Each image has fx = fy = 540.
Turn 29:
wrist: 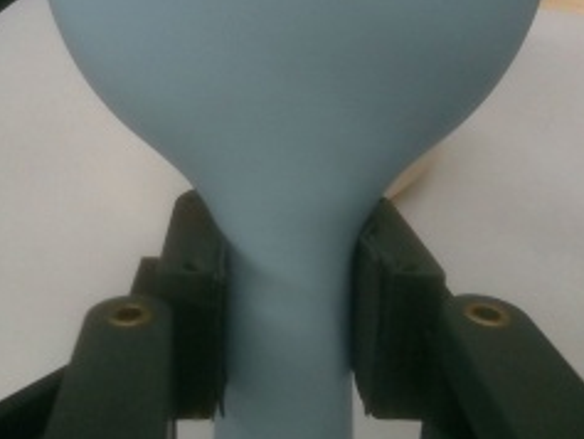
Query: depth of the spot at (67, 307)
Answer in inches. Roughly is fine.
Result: around 10 inches
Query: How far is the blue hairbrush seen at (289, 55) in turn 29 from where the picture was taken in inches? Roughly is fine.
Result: around 3 inches
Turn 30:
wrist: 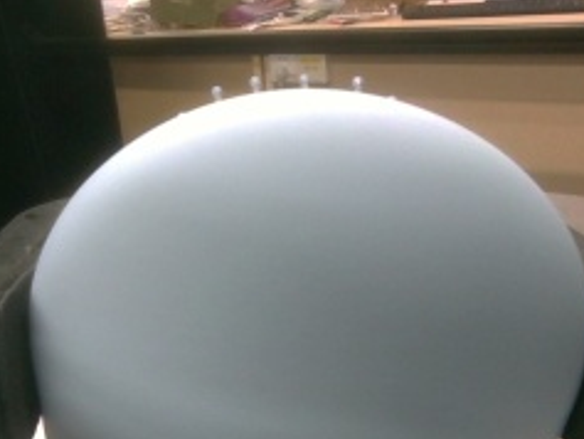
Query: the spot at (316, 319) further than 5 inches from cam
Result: no
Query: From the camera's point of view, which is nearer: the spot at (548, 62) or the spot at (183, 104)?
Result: the spot at (548, 62)
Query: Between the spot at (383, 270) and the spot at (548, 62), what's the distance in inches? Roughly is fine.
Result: around 57 inches
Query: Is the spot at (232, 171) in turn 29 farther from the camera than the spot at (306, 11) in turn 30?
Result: no
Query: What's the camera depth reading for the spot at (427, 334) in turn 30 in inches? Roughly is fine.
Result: around 3 inches
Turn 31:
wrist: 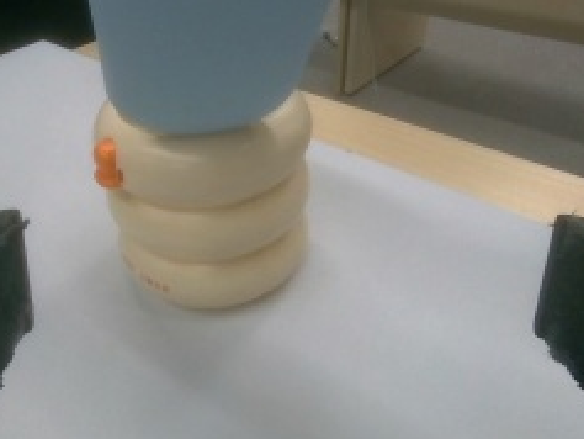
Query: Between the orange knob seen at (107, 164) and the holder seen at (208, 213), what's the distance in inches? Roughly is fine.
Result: around 2 inches
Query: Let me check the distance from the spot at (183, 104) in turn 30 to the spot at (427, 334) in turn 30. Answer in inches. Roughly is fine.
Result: around 71 inches
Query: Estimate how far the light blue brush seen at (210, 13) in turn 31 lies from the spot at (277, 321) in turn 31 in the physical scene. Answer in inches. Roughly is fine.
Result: around 7 inches
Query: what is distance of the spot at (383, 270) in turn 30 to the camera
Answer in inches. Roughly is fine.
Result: around 3 inches
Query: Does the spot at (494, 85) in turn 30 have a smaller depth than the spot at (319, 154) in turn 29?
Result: no
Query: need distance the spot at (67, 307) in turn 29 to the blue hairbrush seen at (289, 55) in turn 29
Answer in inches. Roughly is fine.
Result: around 8 inches
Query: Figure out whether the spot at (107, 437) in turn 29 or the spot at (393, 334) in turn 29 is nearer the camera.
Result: the spot at (107, 437) in turn 29
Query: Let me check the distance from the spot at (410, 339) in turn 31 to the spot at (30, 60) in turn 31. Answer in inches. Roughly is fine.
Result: around 19 inches
